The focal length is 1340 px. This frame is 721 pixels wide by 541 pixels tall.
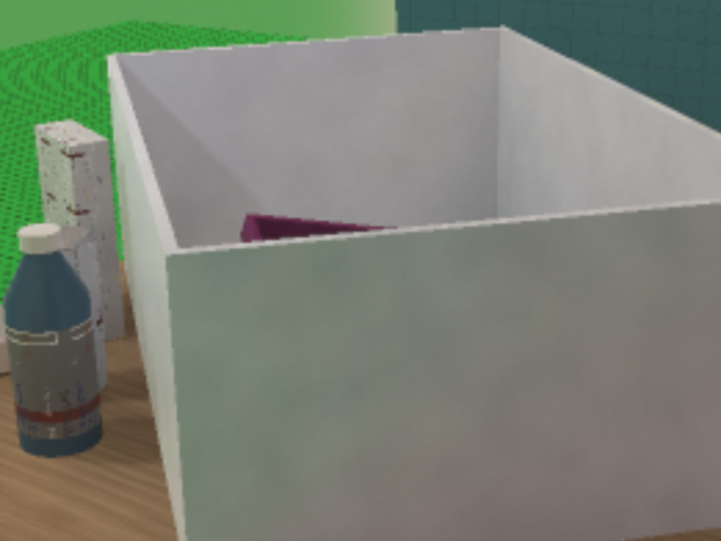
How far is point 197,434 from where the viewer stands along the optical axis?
76.9cm

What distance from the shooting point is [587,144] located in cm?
116.0

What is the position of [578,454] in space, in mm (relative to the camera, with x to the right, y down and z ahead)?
(134, 113, 832)

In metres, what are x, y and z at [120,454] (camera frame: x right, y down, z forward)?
(-0.177, 0.135, 0.979)

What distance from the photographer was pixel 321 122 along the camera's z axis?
1.341m

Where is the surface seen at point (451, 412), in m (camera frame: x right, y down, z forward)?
(0.054, 0.085, 0.802)

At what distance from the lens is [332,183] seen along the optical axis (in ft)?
4.479

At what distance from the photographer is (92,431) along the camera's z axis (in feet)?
3.235

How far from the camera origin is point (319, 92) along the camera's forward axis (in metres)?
1.330

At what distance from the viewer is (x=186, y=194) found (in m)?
1.333

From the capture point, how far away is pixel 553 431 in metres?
0.823

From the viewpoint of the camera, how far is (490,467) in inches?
32.33
